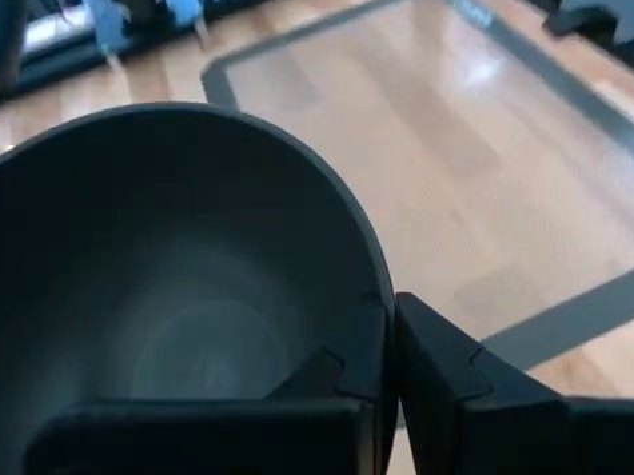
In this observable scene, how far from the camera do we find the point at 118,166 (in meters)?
0.14

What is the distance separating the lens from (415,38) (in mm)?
443

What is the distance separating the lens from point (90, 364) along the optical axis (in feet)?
0.49

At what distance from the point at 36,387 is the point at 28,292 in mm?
30

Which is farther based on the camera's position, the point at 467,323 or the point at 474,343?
the point at 467,323

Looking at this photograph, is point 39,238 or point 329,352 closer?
point 329,352

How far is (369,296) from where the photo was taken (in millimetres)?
104

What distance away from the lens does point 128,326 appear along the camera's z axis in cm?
15.5

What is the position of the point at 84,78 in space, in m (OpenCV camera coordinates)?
(-0.276, -0.190, 0.535)

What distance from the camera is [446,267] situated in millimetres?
281

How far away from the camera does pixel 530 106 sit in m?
0.35

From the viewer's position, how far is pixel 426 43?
434 mm

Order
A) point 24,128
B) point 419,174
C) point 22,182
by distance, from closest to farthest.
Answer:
point 22,182
point 419,174
point 24,128

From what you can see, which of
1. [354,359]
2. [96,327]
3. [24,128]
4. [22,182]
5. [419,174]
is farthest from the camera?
[24,128]

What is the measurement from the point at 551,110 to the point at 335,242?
0.31m

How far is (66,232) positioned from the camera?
0.474ft

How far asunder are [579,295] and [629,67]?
0.24m

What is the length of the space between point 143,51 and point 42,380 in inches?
19.30

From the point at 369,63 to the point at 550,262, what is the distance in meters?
0.27

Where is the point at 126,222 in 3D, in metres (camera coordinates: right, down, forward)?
(-0.063, -0.005, 0.149)

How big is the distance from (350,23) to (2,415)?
18.88 inches

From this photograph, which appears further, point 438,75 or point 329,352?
point 438,75

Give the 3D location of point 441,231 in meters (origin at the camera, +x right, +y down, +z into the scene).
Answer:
(0.087, -0.004, 0.298)
